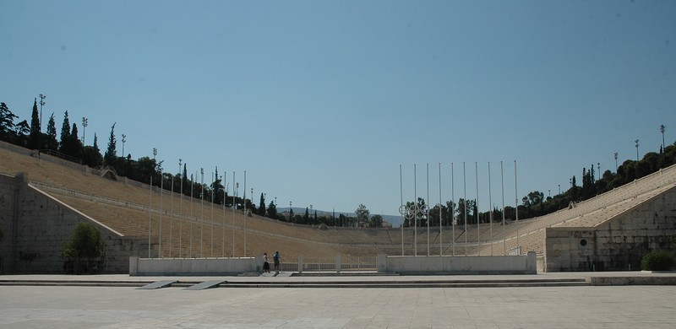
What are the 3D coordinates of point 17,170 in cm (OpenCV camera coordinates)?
(-2241, 44, 4247)

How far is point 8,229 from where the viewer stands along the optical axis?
37688 millimetres

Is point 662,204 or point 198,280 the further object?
point 662,204

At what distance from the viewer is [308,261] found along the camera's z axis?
3625 cm

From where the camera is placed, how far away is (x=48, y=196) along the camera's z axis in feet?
124

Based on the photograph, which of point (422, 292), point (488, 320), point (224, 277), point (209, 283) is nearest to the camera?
point (488, 320)

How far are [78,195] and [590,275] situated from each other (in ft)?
111

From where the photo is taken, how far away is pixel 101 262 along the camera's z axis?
34.8 meters

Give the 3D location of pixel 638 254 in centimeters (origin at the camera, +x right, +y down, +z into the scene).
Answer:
(1558, 467, 3152)

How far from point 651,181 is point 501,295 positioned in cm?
3042

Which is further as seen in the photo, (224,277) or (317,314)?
(224,277)

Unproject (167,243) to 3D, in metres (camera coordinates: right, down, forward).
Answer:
(-11.09, 5.14, 39.56)

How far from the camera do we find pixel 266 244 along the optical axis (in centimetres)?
5641

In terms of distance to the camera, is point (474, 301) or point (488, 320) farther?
point (474, 301)

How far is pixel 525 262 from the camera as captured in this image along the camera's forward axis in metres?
27.5

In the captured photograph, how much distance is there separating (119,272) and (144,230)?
699 cm

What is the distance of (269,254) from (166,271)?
21.1 m

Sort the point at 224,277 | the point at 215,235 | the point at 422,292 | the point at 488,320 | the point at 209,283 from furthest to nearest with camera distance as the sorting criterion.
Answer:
the point at 215,235
the point at 224,277
the point at 209,283
the point at 422,292
the point at 488,320

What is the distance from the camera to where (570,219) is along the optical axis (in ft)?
163

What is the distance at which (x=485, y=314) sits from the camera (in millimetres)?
13617

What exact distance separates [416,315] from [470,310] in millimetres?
1712

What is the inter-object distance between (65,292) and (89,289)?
135cm

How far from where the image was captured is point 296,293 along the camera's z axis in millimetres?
20219
